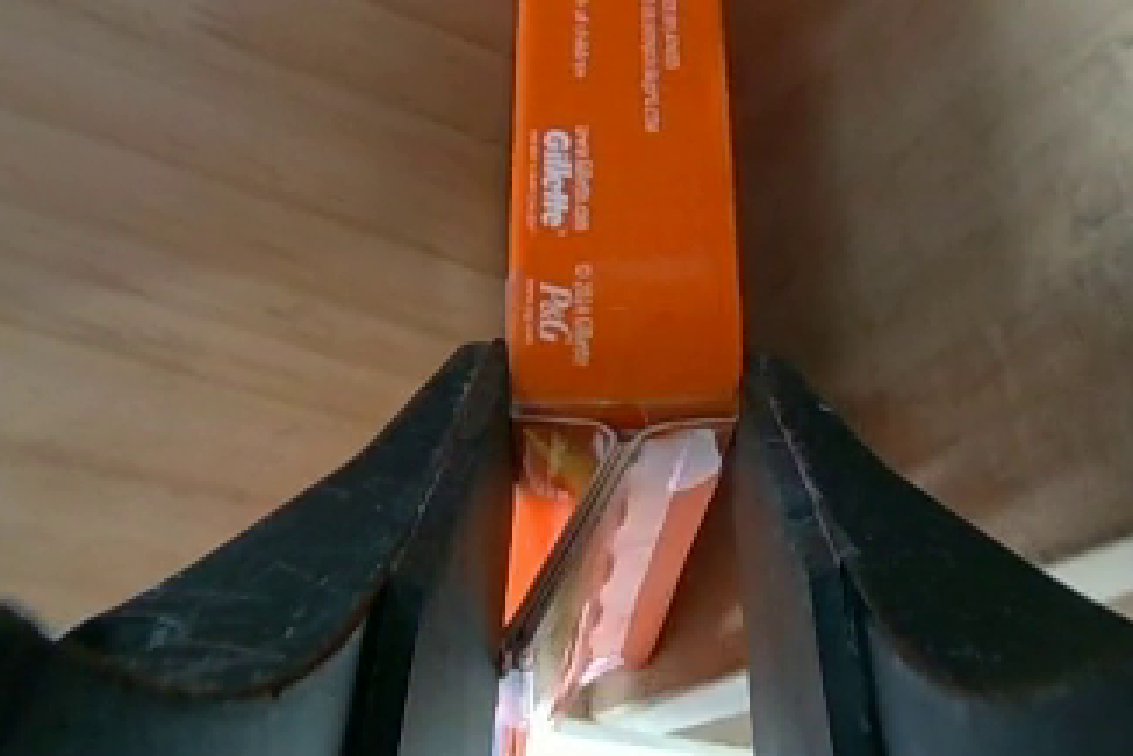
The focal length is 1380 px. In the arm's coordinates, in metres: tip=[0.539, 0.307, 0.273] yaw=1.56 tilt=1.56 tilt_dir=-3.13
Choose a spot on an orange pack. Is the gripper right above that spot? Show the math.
Orange pack: pixel (625, 228)
Where the gripper would land: (603, 363)
Error right in the picture ≈ 0.010 m
Error up in the picture ≈ 0.011 m
Picture right, in the arm's axes = (cos(yaw), sin(yaw)) = (cos(1.56), sin(1.56)) = (0.011, 1.000)
Picture up, in the arm's axes = (-sin(yaw), cos(yaw)) = (-1.000, 0.011)
Move = error right × picture right + error up × picture up = 0.010 × (0.011, 1.000) + 0.011 × (-1.000, 0.011) = (-0.011, 0.010) m
Target = tip + move = (0.539, 0.307) + (-0.011, 0.010) = (0.528, 0.317) m
Distance to move = √((-0.011)² + 0.010²) = 0.015 m
Lined up (within 0.02 m)? 0.015 < 0.02, so yes
